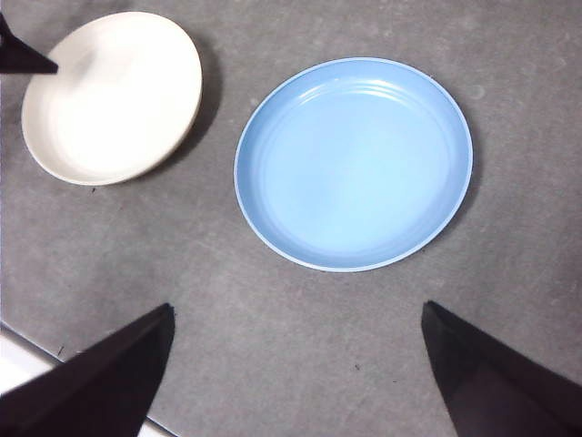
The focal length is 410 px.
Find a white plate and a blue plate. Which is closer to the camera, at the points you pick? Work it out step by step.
White plate: pixel (114, 96), depth ≈ 45.0 cm
Blue plate: pixel (354, 164), depth ≈ 37.0 cm
Depths: 37.0 < 45.0
Closer to the camera: blue plate
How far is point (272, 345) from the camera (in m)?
0.334
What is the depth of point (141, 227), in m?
0.399
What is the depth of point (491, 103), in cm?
36.5
